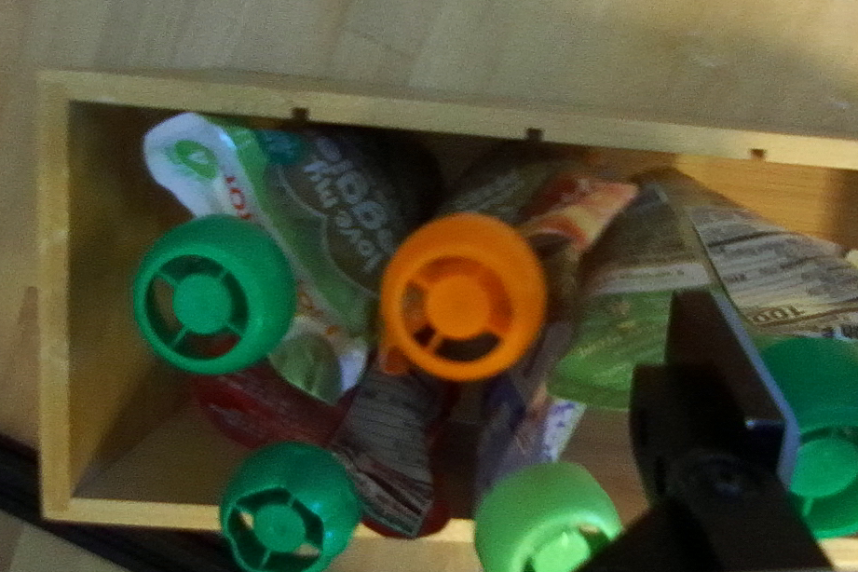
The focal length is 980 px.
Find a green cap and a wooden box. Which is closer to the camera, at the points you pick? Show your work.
Green cap: pixel (217, 276), depth ~ 19.7 cm
Wooden box: pixel (136, 461), depth ~ 30.4 cm
Depths: 19.7 < 30.4
Closer: green cap
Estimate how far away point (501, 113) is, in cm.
26.0
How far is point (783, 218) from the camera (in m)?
0.333
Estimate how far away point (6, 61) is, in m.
0.373
